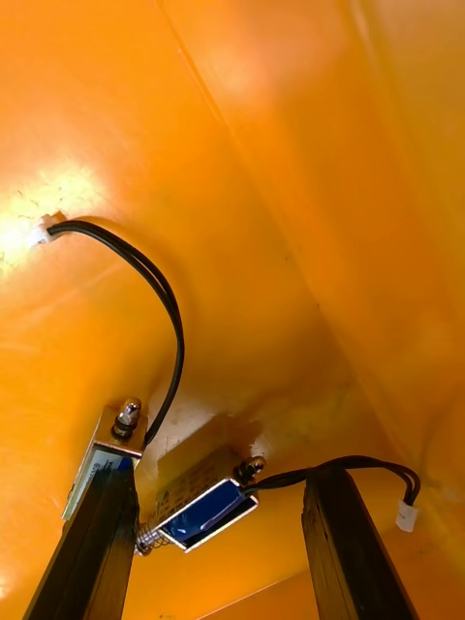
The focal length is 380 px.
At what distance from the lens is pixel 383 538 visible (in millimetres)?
138

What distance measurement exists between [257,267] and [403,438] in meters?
0.077

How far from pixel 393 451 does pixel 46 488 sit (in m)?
0.114

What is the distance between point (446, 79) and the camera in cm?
9.1

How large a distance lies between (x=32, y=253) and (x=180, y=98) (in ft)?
0.171

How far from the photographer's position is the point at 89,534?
0.263ft

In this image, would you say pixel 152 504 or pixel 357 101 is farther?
pixel 152 504

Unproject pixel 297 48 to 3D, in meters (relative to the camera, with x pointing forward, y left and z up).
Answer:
(0.086, -0.017, 0.058)

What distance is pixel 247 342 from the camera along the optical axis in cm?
10.8

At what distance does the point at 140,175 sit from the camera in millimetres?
92

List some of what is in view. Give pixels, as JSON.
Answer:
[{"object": "stiff black cable", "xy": [164, 300]}]

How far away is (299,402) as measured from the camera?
117 mm

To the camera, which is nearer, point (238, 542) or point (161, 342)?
point (161, 342)

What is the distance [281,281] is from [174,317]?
0.030m

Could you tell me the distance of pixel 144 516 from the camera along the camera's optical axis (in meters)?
0.127

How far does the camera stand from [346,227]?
0.101 meters

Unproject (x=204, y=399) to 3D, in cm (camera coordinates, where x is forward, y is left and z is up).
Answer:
(11.3, 0.5, -2.9)

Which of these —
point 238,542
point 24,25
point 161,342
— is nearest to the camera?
point 24,25
